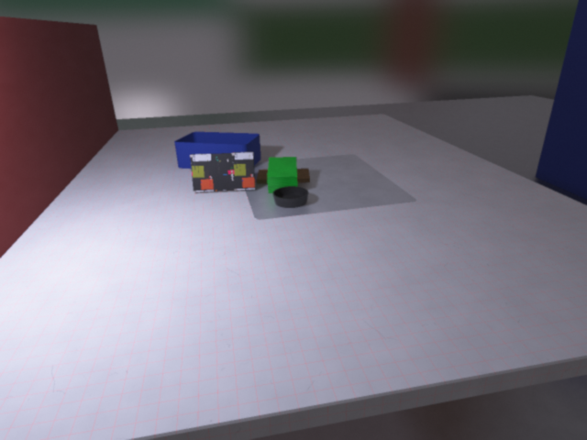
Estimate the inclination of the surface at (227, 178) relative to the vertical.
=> 13°
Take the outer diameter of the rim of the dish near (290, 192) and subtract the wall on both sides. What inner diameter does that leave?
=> 7.0 cm
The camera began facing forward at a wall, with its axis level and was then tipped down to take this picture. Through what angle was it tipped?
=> 25°
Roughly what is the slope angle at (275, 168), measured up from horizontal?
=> 9°
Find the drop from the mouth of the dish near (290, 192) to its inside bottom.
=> 1.8 cm
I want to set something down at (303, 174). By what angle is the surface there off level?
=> 1°
